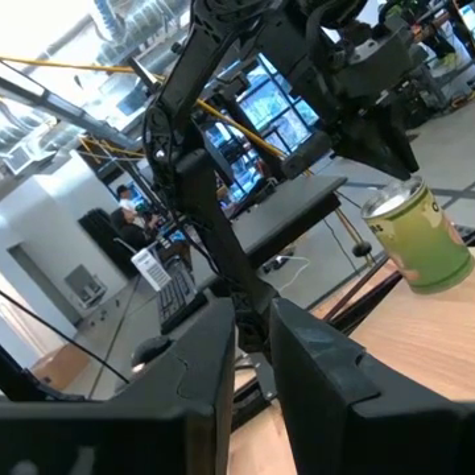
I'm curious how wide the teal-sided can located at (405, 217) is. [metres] 0.065 metres.
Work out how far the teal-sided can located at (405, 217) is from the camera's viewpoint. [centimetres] 40.3 centimetres.
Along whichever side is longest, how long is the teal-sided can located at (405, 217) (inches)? 4.5 inches.
